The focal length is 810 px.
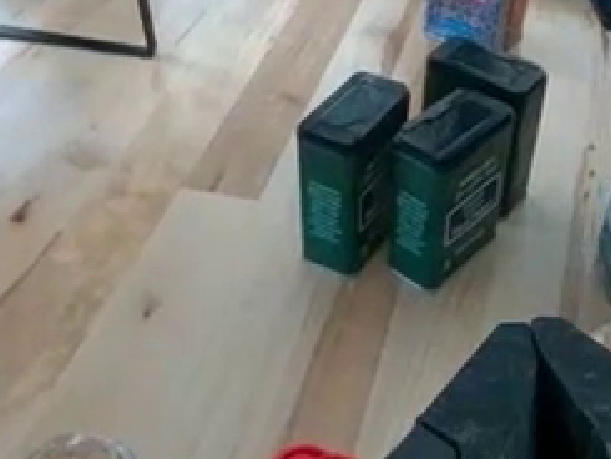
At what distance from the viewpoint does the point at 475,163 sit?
359 mm

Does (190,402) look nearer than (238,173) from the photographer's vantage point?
Yes

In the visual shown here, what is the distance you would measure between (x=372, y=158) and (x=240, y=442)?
5.34 inches

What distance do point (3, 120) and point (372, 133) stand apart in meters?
0.26

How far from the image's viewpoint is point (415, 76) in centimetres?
54.2

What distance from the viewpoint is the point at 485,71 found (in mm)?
390

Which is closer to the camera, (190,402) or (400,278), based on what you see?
(190,402)

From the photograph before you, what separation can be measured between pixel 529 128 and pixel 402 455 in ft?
1.16

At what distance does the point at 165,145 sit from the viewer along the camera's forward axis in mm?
493

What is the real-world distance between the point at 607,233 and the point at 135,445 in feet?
0.78

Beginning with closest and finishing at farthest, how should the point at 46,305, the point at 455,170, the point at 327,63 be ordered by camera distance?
1. the point at 455,170
2. the point at 46,305
3. the point at 327,63

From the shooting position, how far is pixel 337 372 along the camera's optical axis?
365 mm

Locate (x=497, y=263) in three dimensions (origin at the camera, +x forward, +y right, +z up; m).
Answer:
(0.410, 0.100, -0.018)

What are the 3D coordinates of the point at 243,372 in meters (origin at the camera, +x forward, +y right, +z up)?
(0.368, -0.026, -0.063)

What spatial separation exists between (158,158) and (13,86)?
4.94 inches

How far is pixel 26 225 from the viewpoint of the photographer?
0.45m

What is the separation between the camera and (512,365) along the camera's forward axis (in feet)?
0.28

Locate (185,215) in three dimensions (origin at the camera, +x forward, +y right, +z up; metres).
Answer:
(0.446, -0.061, 0.007)

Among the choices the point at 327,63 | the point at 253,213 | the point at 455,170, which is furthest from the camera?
the point at 327,63

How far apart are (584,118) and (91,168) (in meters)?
0.30

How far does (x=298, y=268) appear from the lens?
16.28 inches

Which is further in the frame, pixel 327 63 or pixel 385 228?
pixel 327 63

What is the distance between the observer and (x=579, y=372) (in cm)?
8.3
